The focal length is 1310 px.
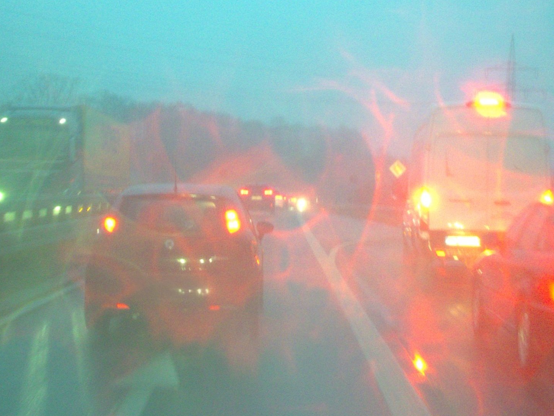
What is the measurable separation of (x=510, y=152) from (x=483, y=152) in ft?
1.29

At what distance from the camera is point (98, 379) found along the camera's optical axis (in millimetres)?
11081

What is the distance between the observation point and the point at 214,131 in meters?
11.1

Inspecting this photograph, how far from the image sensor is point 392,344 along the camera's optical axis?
466 inches

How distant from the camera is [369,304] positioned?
1606cm

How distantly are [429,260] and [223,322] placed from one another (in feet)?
27.0

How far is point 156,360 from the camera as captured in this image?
36.4 ft

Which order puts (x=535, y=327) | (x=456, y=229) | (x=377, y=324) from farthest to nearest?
(x=456, y=229) → (x=377, y=324) → (x=535, y=327)

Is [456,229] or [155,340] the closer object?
[155,340]

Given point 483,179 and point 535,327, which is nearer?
point 535,327

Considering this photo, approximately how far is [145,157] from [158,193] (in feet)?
1.14

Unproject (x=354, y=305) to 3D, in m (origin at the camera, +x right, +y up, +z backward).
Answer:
(0.92, -1.13, -15.48)

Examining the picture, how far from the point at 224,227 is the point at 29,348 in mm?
1923

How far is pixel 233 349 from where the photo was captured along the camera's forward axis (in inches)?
434

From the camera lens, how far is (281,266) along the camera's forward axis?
1108 centimetres

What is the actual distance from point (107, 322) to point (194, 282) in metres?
0.81

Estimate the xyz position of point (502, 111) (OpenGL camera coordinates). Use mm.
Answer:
(3249, 1379, -18945)

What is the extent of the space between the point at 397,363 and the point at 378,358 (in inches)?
13.1

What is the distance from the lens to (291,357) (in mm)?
10878

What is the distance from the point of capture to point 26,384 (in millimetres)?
9319

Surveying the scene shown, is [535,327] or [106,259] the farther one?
[106,259]

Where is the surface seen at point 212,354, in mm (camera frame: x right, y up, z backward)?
(-541, -1228, -11079)

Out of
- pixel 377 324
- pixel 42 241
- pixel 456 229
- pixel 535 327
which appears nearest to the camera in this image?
pixel 535 327
